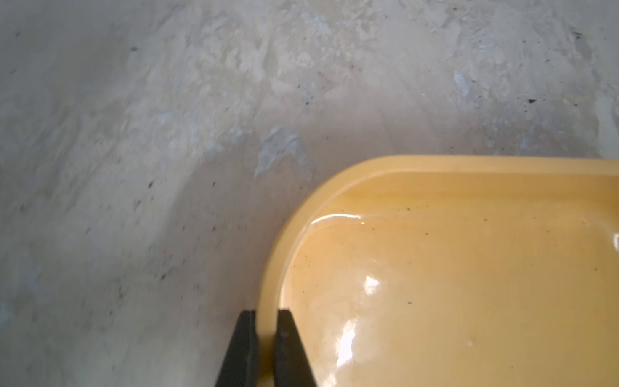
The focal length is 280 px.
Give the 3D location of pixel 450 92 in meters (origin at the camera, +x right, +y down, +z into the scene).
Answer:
(0.084, -0.059, 0.183)

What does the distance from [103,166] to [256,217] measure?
81mm

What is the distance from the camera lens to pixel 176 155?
0.14m

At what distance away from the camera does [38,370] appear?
0.12 m

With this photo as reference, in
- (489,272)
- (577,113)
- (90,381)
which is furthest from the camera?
(577,113)

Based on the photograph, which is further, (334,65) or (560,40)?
(560,40)

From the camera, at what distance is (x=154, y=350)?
0.13 metres

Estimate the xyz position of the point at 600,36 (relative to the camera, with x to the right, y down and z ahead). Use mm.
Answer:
(195, -101, 215)

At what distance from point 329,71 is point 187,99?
82 mm

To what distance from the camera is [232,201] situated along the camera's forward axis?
14.5cm

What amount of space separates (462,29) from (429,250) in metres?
0.13

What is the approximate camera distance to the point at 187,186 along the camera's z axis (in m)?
0.14

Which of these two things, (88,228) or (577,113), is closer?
(88,228)

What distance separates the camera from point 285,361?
0.249 feet

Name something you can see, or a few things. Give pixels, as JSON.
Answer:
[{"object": "storage box", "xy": [490, 166]}]

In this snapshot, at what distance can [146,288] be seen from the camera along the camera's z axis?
0.13 meters

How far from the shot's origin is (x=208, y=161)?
0.14 meters

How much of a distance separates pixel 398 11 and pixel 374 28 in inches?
0.80
